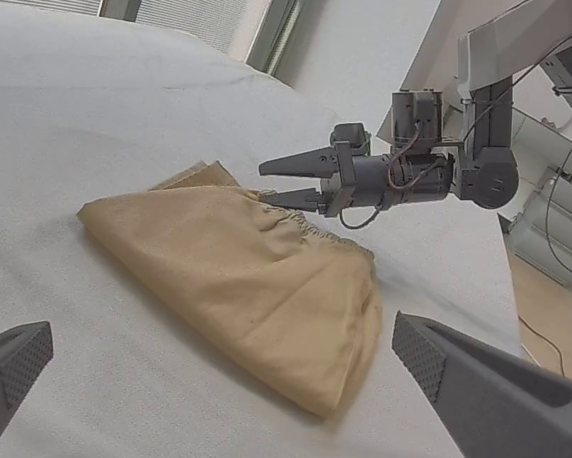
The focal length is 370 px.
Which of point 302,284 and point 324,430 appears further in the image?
point 302,284

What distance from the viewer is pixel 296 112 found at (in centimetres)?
101.1

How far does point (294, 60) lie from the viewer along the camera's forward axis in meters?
2.112

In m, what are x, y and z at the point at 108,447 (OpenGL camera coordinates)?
(-0.092, -0.128, -0.181)

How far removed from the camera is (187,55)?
1.069 m

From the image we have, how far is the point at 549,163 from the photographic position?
2.331 metres

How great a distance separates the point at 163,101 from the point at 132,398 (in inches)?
21.87

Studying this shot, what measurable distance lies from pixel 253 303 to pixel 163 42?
3.717ft

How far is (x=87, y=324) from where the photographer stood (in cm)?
23.1

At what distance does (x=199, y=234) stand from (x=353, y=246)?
0.664 ft

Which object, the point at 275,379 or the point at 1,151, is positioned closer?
the point at 275,379

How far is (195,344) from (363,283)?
190 mm

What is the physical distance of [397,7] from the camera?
1.791m

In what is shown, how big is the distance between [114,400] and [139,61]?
805 mm

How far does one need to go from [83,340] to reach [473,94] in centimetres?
41.6

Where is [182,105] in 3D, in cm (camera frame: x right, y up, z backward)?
(-19.5, 23.3, -64.9)

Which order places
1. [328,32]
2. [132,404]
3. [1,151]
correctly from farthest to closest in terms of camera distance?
1. [328,32]
2. [1,151]
3. [132,404]

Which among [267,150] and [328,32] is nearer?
[267,150]

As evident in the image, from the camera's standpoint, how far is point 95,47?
0.734m

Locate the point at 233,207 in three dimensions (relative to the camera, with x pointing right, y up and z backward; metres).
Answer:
(-0.053, 0.022, -0.373)

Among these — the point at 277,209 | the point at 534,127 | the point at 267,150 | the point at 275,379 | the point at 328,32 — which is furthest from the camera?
the point at 534,127

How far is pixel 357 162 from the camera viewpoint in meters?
0.377

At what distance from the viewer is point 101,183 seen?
35.1 cm
